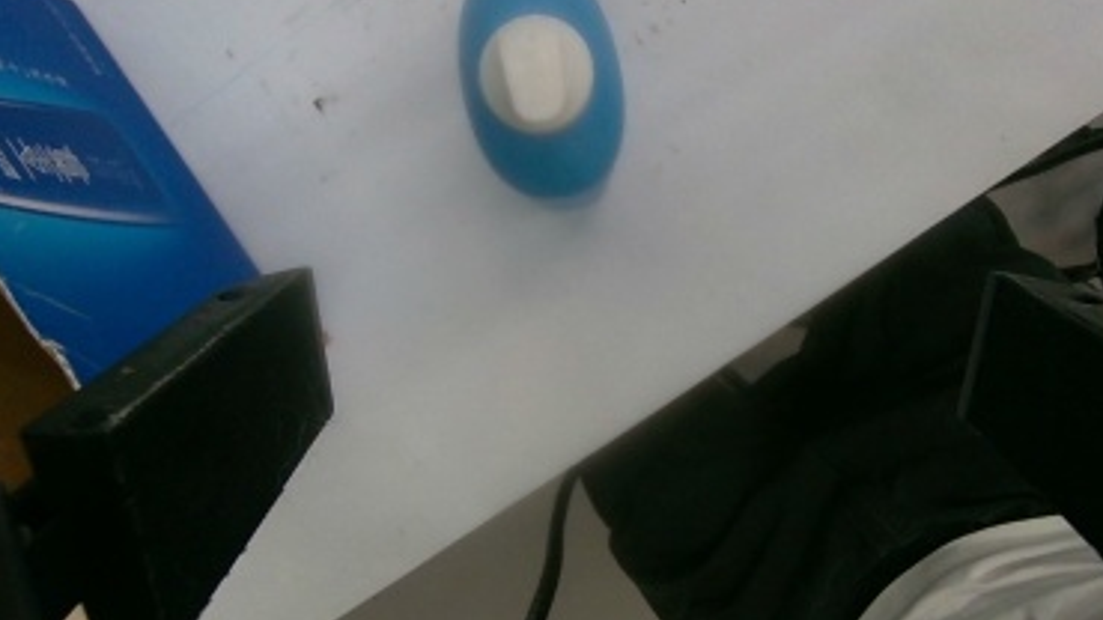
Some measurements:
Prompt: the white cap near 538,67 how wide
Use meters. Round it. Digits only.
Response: 0.03

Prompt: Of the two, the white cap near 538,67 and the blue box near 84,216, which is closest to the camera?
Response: white cap

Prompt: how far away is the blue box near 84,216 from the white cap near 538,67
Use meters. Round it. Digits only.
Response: 0.22

